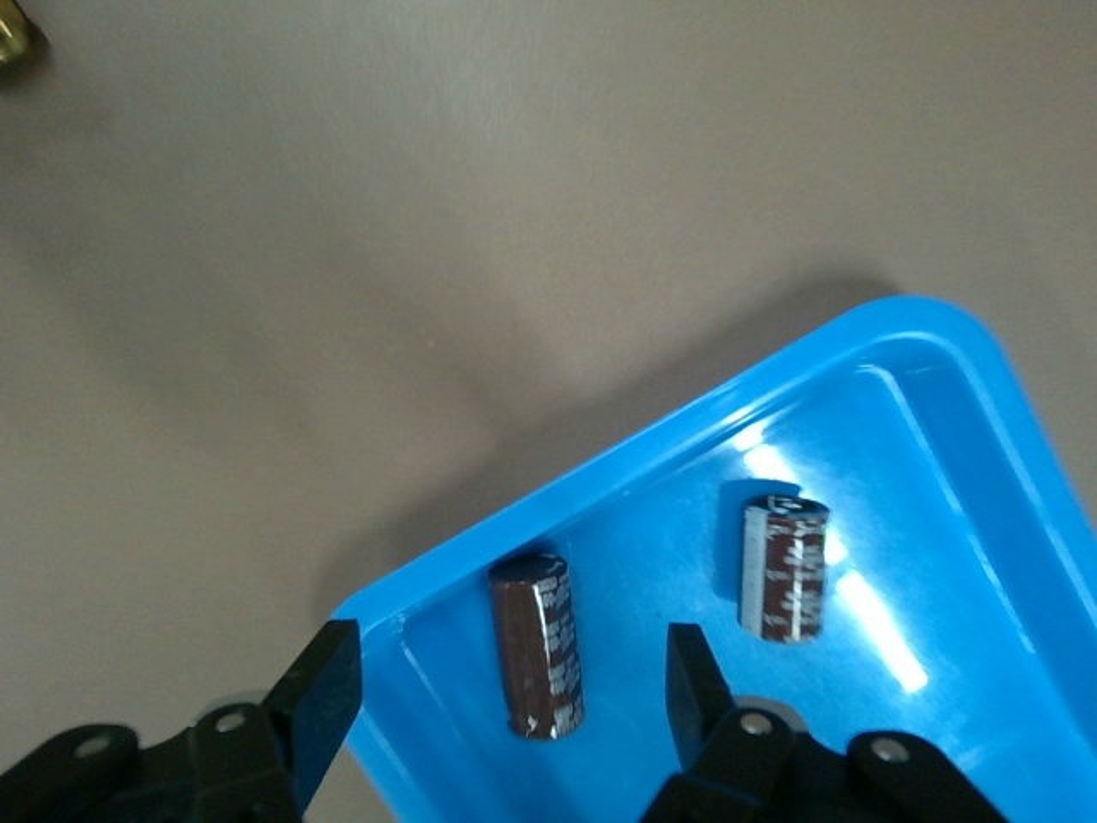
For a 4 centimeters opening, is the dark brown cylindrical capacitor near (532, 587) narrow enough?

yep

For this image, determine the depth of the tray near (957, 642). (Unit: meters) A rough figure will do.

0.26

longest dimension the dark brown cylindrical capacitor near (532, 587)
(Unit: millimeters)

65

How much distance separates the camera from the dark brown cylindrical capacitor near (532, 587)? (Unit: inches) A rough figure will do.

9

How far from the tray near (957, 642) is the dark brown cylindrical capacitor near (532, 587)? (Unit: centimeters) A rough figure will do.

17

